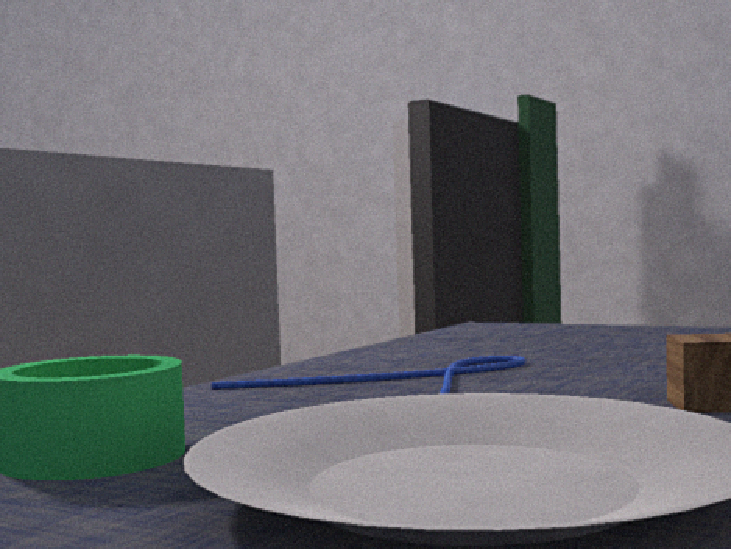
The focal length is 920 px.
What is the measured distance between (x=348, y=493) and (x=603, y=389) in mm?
314

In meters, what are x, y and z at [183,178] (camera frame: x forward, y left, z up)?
(1.172, 0.233, 0.122)

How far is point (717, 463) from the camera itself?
0.373m

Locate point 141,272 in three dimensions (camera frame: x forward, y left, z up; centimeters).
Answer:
(110.6, 27.0, 0.3)

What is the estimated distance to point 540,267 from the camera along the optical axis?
8.144 feet

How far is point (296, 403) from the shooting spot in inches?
24.79

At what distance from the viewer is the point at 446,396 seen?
51.6cm

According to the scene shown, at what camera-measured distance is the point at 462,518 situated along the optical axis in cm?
34.6

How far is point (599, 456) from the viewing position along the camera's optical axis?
0.433 metres

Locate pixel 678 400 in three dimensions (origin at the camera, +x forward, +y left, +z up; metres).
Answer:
(0.564, -0.192, -0.077)

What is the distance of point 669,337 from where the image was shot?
22.98 inches

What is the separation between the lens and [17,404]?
44.3 centimetres

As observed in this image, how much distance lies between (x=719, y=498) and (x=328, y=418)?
0.227 metres

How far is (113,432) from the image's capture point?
444 mm
